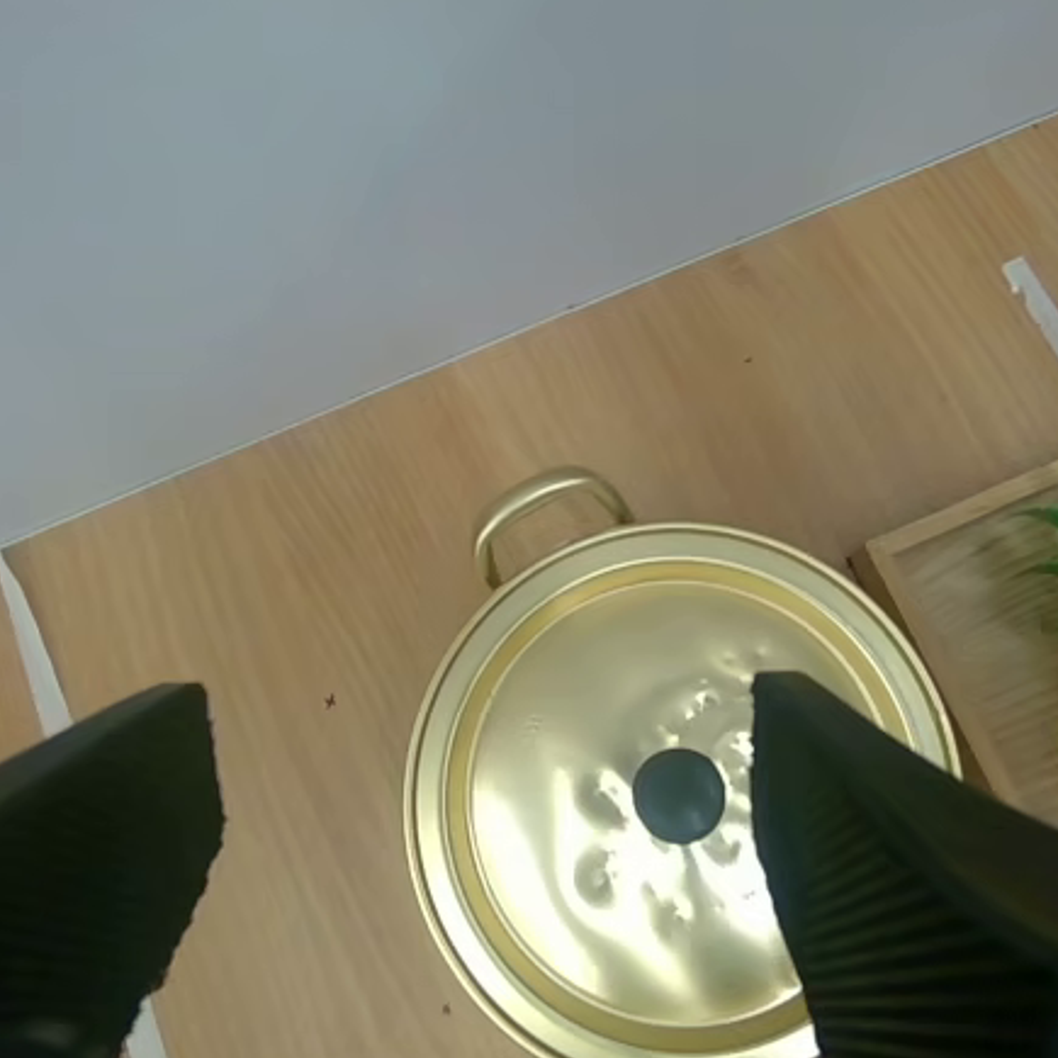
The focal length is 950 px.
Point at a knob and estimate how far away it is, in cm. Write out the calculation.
Location: (679, 794)
Edges: (679, 747), (679, 845)
Apparent span = 845 − 747 = 98 px
Physical span ≈ 2.8 cm
Distance = focal length × physical span ÷ apparent span = 950 × 2.8 ÷ 98 = 27.1 cm
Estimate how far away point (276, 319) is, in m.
0.335
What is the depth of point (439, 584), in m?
0.389
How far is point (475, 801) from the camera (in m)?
0.299
